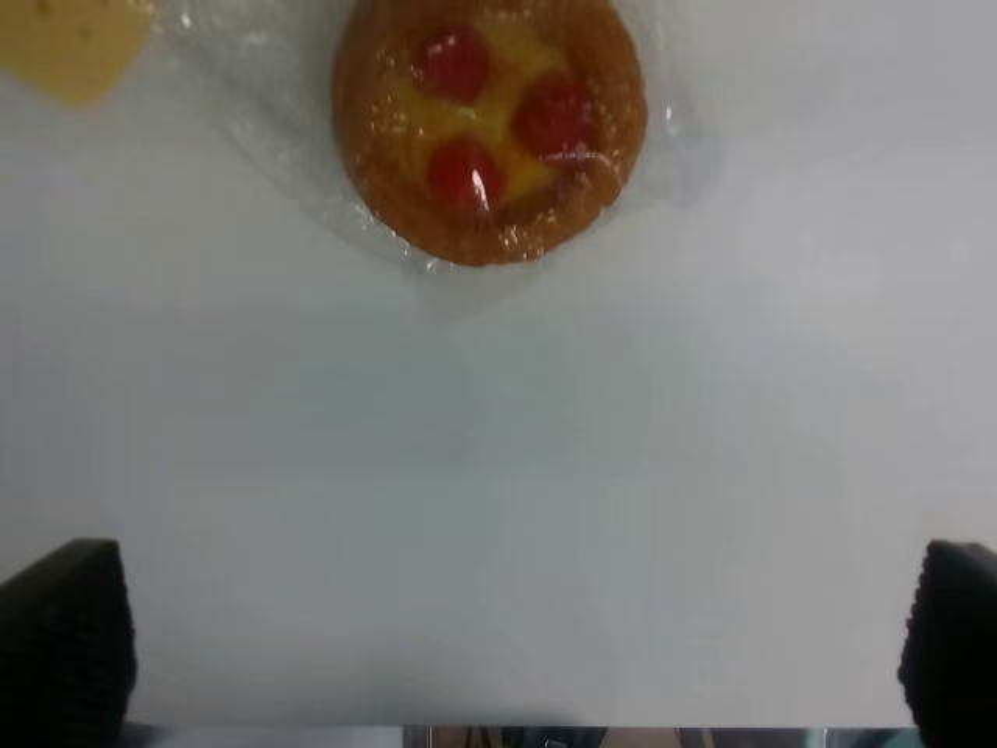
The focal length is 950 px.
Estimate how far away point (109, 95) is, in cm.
24.2
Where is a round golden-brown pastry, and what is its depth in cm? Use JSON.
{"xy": [489, 117], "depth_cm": 21.4}
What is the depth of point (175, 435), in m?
0.28
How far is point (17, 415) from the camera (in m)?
0.28
